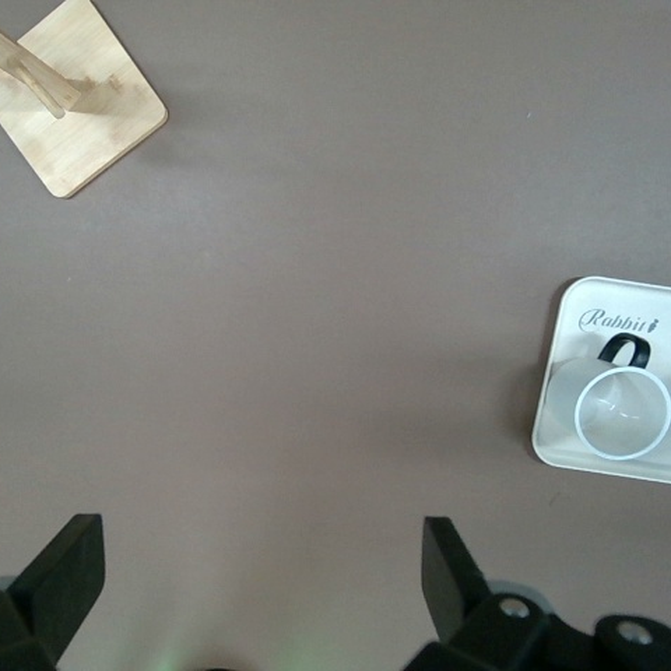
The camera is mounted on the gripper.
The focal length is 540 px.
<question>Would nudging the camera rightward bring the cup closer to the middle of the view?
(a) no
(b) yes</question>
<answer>(b) yes</answer>
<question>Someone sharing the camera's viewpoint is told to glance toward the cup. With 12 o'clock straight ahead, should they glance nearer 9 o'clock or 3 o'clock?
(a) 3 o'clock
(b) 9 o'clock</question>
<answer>(a) 3 o'clock</answer>
